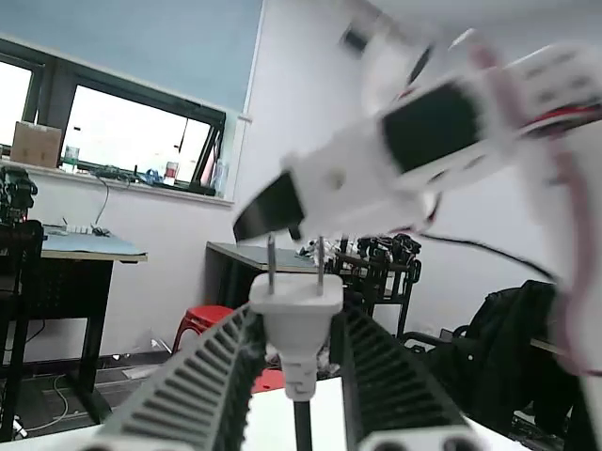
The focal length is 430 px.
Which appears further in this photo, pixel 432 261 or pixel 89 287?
pixel 432 261

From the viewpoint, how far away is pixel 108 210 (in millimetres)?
1985

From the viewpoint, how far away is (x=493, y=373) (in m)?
1.460

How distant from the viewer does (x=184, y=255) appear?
2.225 meters

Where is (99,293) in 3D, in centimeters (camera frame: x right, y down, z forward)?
(-72.5, 26.7, 160.2)

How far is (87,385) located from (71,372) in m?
0.255

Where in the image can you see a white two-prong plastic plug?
(296, 299)

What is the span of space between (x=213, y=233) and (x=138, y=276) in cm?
43.7

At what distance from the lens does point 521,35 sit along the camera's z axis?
2.389m

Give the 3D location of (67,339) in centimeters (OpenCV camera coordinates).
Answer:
(-101.5, 52.7, 192.6)

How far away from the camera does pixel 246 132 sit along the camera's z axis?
7.710 feet

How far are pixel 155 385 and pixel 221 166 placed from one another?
89.41 inches

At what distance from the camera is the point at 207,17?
212.5 centimetres

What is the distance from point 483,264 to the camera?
2.387m

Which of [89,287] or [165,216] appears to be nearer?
[89,287]

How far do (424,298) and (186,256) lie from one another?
1.428 m

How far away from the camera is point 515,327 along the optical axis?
1466 mm
